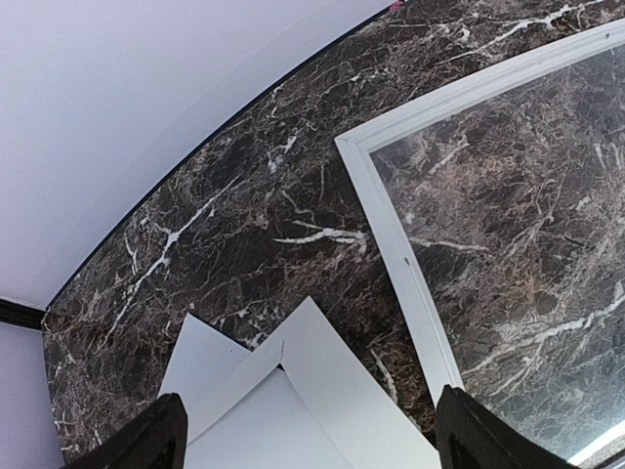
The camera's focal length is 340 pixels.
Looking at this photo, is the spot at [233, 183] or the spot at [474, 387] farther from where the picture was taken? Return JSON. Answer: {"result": "spot at [233, 183]"}
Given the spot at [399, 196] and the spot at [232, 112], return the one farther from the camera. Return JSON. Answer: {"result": "spot at [232, 112]"}
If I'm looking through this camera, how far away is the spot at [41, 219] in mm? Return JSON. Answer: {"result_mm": 362}
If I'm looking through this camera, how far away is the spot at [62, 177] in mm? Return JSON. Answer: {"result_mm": 339}
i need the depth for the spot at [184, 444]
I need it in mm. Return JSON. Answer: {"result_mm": 89}
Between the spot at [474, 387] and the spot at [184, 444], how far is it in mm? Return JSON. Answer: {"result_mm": 177}
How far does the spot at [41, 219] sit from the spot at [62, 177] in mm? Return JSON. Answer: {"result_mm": 80}
